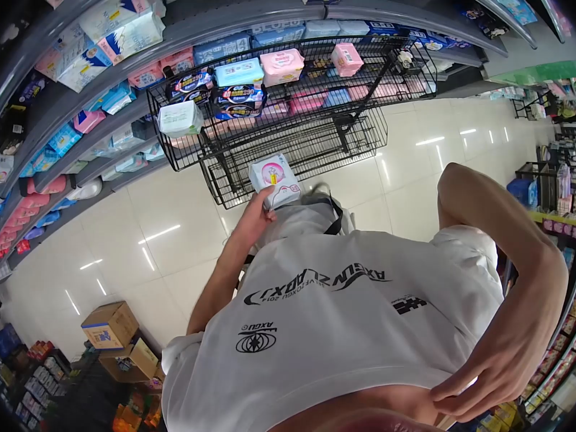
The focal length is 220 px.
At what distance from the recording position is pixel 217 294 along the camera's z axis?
419 mm

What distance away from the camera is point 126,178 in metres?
1.172

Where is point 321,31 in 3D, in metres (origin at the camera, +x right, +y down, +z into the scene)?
(0.098, -0.548, 0.482)

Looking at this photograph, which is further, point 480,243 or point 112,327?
point 112,327

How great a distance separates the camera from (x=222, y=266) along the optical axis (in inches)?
17.24

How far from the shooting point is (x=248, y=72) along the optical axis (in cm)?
45.9

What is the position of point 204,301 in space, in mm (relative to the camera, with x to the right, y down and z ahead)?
(-173, 175, 411)

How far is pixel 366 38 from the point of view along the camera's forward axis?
534 mm

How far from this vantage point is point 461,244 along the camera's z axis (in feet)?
0.715

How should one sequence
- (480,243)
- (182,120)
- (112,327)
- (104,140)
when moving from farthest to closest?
(112,327) > (104,140) > (182,120) > (480,243)

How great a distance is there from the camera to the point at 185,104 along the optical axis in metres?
0.448

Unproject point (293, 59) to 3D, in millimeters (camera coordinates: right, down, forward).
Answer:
(13, -403, 466)

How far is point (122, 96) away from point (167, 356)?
64.6 cm

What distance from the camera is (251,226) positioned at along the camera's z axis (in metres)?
0.457

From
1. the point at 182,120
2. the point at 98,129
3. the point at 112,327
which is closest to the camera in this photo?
the point at 182,120

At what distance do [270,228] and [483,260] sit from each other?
455mm

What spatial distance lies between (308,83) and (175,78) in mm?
895

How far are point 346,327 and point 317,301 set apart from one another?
0.186 ft

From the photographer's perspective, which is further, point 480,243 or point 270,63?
point 270,63

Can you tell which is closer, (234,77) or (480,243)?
(480,243)

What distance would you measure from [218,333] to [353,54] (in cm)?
73.6

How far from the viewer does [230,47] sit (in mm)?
455

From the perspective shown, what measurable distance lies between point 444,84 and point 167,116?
77.72 inches
